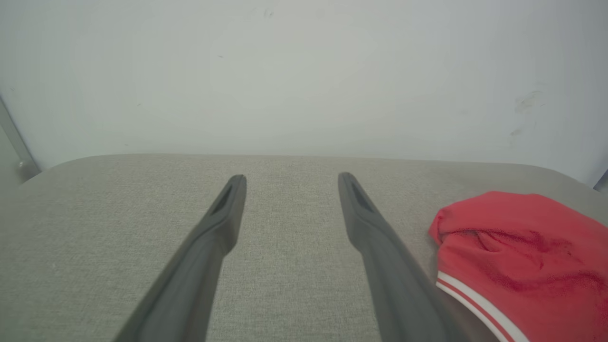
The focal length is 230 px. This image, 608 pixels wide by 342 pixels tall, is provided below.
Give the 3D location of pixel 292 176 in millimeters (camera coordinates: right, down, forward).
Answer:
(-16, 22, 385)

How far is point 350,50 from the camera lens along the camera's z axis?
539 millimetres

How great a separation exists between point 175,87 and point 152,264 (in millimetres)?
452

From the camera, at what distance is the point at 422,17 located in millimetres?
518

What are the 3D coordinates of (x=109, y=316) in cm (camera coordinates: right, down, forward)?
(-16.0, 12.7, 18.2)

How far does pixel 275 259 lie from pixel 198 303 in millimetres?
190

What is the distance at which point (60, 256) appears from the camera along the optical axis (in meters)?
0.23

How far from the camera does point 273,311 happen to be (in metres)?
0.20

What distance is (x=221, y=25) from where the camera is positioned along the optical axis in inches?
19.45

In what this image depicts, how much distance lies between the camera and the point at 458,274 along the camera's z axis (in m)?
0.20

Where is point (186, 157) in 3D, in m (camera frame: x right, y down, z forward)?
(-0.219, -0.011, 0.439)

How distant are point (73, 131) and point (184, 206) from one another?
21.03 inches

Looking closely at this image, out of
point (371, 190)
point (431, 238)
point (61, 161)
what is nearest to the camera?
point (431, 238)

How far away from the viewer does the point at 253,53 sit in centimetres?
52.6

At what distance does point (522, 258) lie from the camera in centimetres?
18.0

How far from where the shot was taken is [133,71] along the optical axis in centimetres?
52.2

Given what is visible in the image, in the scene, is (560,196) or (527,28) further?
(527,28)

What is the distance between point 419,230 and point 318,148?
39.7 centimetres

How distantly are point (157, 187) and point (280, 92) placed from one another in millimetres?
352

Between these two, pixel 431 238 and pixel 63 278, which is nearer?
pixel 63 278

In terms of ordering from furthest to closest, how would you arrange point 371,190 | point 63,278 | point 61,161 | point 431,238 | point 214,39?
1. point 61,161
2. point 214,39
3. point 371,190
4. point 431,238
5. point 63,278

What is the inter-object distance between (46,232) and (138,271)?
5.64 inches

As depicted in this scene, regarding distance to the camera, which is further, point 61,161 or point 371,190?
point 61,161
